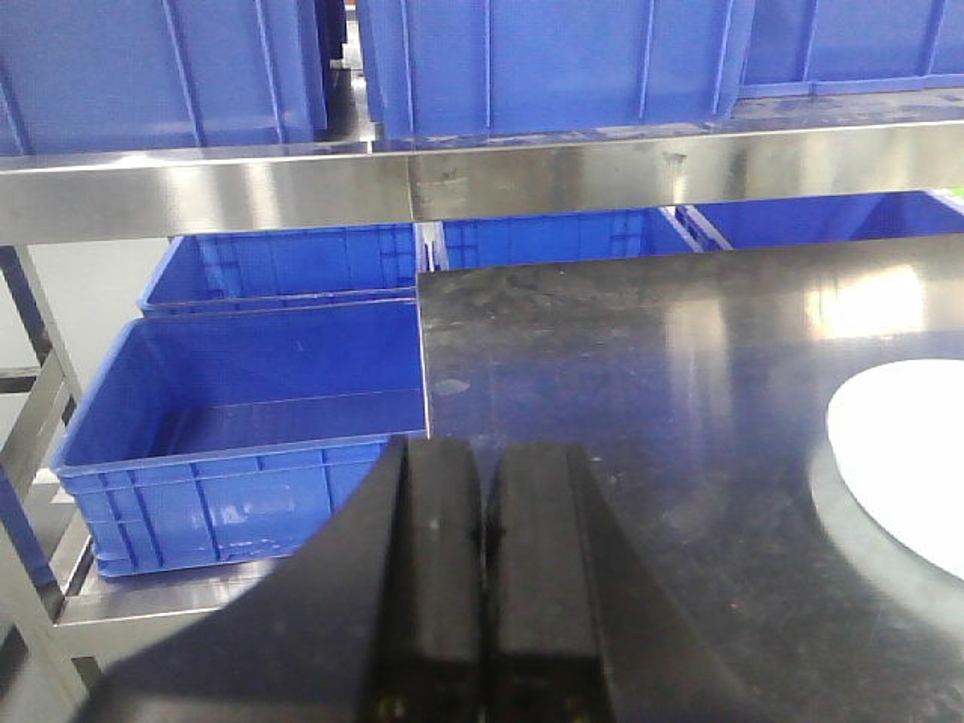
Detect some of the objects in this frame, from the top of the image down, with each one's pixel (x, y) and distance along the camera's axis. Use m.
- blue plastic crate: [797, 47], 0.719 m
- blue plastic crate: [434, 67], 0.601 m
- blue plastic crate: [88, 76], 0.569 m
- metal shelf rack: [915, 140], 0.590 m
- blue plastic crate: [636, 232], 1.419 m
- blue plastic crate: [312, 267], 1.414 m
- white plate: [896, 430], 0.430 m
- blue plastic crate: [201, 440], 1.073 m

